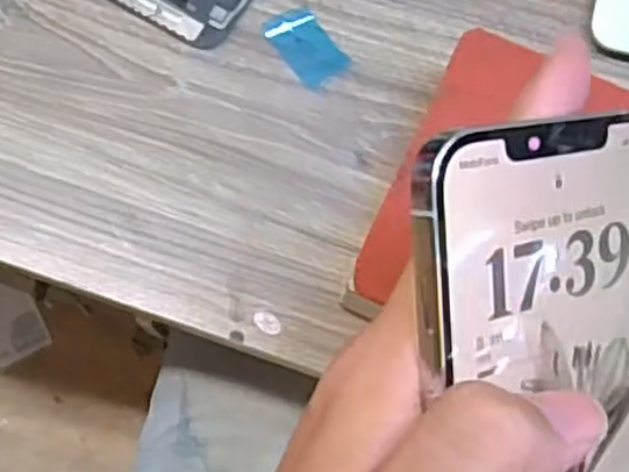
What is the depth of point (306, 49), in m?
0.366
